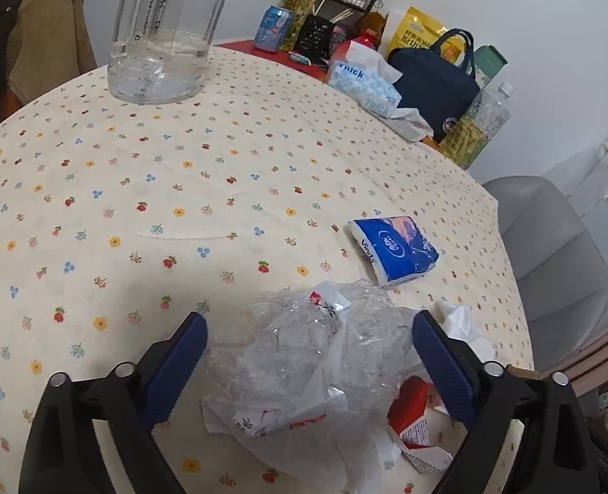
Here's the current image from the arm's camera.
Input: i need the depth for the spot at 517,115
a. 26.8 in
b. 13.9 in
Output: a
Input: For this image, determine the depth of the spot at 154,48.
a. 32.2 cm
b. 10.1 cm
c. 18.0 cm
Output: c
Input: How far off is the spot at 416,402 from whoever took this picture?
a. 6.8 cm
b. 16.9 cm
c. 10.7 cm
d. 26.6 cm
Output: c
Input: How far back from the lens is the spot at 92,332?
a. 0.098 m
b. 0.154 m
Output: a
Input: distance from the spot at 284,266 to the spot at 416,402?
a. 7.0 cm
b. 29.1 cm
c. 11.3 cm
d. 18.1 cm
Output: c
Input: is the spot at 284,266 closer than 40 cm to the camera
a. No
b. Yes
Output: b
